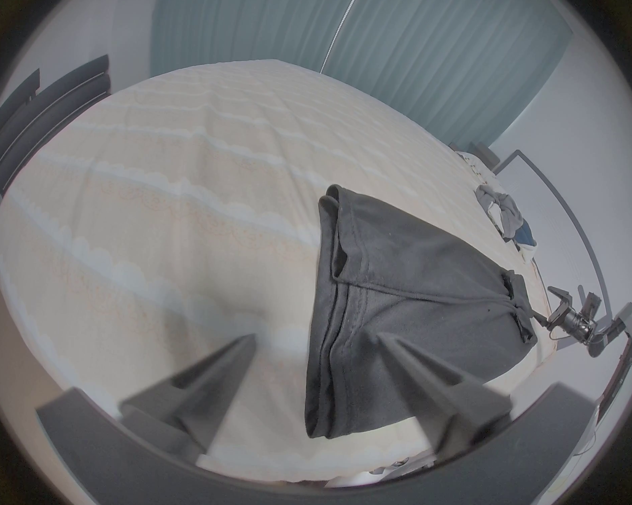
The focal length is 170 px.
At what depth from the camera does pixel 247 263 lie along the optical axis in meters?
0.104

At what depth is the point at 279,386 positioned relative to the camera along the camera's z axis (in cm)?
7.7

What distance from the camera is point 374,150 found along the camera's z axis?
27.8 centimetres

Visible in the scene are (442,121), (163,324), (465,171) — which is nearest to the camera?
(163,324)

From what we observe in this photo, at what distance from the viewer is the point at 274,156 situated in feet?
0.549

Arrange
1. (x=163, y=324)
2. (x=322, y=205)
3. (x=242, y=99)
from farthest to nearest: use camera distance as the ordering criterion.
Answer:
(x=242, y=99) > (x=322, y=205) > (x=163, y=324)

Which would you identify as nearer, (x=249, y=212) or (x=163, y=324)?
(x=163, y=324)

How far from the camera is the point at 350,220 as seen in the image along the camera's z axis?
0.157 meters

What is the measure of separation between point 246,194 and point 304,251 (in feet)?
0.221

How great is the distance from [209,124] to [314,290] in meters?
0.224

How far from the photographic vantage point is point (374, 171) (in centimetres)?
23.4

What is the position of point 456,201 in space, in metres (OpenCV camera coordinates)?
(0.337, -0.122, 0.339)

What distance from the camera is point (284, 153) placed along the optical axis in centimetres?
17.7

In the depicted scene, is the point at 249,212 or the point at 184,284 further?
the point at 249,212

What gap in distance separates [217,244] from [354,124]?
0.382 m

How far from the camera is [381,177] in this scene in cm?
23.2

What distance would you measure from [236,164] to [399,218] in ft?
0.602

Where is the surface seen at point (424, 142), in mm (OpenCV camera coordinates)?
(445, -451, 568)

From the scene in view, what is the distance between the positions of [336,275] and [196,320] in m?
0.098

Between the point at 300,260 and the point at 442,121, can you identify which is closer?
the point at 300,260

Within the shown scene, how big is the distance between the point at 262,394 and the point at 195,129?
0.813 ft

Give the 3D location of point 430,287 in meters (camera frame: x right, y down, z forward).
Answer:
(0.125, 0.038, 0.168)

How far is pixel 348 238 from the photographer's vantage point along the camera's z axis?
0.480 feet
